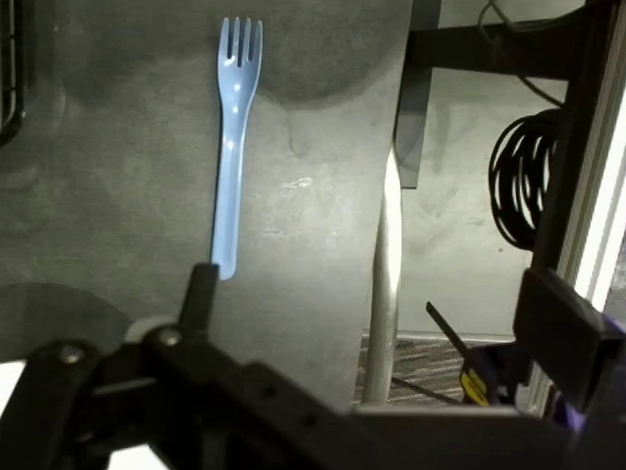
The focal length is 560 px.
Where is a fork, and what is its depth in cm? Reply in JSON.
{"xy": [239, 62], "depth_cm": 35.3}
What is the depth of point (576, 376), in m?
0.13
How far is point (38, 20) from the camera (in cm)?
34.2
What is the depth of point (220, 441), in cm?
9.5
